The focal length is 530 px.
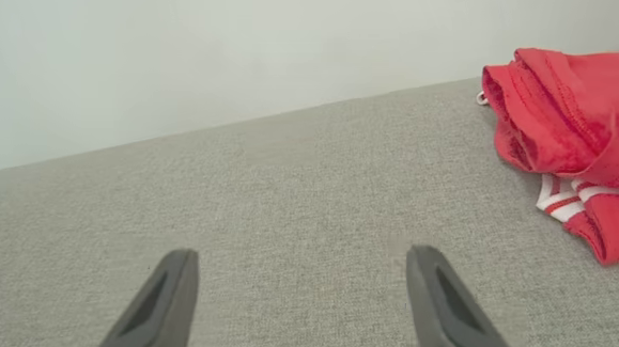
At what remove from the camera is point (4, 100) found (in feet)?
2.110

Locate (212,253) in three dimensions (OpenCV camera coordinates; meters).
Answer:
(-0.050, 0.041, 0.270)

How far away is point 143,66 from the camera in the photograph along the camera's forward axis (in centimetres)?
62.0

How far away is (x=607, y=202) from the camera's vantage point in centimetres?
21.7

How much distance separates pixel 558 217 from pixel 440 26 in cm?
39.1

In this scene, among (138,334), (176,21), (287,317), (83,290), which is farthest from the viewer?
(176,21)

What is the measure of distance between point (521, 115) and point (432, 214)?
68 millimetres

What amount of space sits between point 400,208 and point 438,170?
41 mm

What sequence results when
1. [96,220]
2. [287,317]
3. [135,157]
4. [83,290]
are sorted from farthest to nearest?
[135,157] → [96,220] → [83,290] → [287,317]

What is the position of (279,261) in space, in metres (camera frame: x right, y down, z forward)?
(-0.015, 0.042, 0.254)

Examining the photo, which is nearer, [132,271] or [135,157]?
[132,271]

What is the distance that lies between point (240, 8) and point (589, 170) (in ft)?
1.474

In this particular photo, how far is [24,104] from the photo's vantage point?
2.109 feet

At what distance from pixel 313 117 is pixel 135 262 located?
19.5 cm

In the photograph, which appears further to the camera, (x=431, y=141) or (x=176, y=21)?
(x=176, y=21)

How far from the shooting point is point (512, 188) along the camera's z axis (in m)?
0.267

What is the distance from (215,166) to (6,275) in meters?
0.144

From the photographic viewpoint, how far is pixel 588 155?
0.233m

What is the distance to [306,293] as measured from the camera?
0.752 ft

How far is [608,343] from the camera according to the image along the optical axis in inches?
6.97

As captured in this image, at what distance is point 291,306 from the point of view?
224mm

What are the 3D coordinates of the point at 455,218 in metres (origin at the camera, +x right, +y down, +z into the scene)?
(0.071, 0.022, 0.255)
